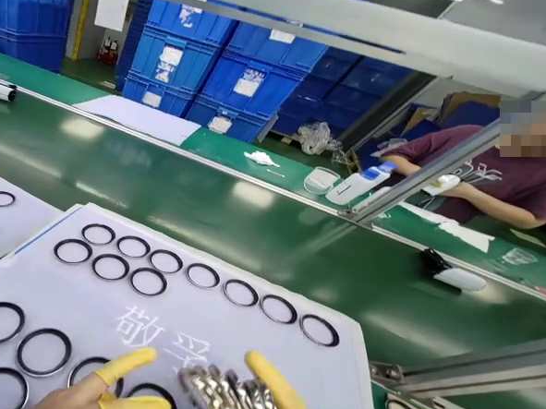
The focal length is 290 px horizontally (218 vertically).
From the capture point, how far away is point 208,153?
1.191m

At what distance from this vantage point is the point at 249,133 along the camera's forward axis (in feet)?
5.721

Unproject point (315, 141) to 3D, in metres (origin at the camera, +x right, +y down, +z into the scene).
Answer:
(0.490, -1.105, 4.503)

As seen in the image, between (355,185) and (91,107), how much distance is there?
1.080 meters

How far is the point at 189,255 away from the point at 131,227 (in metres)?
0.113

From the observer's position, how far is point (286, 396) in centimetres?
25.6

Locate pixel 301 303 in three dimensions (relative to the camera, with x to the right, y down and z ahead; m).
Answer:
(0.036, 0.205, 0.534)

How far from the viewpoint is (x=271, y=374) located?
0.269m

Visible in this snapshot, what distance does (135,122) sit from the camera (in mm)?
1084

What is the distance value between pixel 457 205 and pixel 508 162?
28.1 centimetres

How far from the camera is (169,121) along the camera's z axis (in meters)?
1.228

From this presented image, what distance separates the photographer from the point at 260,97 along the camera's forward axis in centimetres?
154.6

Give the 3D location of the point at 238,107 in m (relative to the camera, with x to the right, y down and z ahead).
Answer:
(-0.157, -0.660, 1.577)

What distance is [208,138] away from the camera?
1.379 metres

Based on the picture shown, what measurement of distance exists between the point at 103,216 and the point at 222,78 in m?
1.345

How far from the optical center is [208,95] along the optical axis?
5.048 ft
